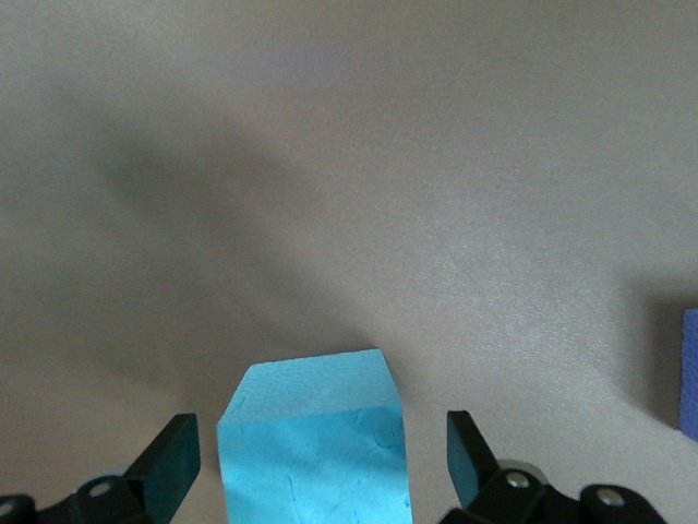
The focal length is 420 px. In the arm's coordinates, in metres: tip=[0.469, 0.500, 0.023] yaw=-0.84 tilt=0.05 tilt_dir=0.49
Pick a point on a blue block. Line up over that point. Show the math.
Blue block: pixel (314, 437)
Spot straight below the gripper: (323, 417)
Gap right in the picture ≈ -0.001 m
Gap up in the picture ≈ 0.008 m, ignoring height (the point only appears below the landing spot because of the viewpoint)
Picture right, in the arm's axes = (cos(yaw), sin(yaw)) = (cos(-0.84), sin(-0.84)) = (0.667, -0.745)
Picture up, in the arm's axes = (-sin(yaw), cos(yaw)) = (0.745, 0.667)
Move = gap right · picture right + gap up · picture up = -0.001 · (0.667, -0.745) + 0.008 · (0.745, 0.667) = (0.005, 0.006) m
Target = tip + move = (0.469, 0.500) + (0.005, 0.006) = (0.474, 0.506) m
Length of the move = √(0.005² + 0.006²) = 0.008 m
Lined up already (within 0.02 m)? 0.008 < 0.02, so yes
